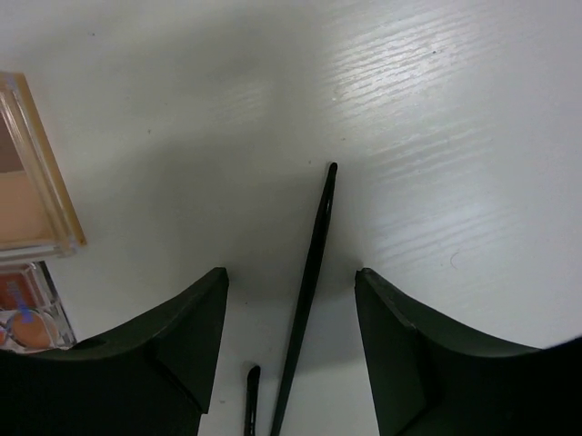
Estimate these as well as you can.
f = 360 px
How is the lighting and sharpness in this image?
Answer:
The light is dim and uneven with soft shadows, and the picture is slightly soft and grainy.
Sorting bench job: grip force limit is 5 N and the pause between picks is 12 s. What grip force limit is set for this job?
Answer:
The grip force limit is 5 N.
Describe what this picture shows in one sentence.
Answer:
Two black gripper fingers are on either side of a thin, tapered black stick over a pale surface, with part of another dark stick at the bottom and two clear cases at the left edge.
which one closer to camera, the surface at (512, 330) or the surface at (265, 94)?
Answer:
the surface at (265, 94)
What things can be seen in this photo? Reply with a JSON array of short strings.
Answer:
["two black gripper fingers", "long thin black stick", "second dark stick, partly in view", "clear-edged case with brown and peach sections", "clear case with red and orange contents", "pale surface"]
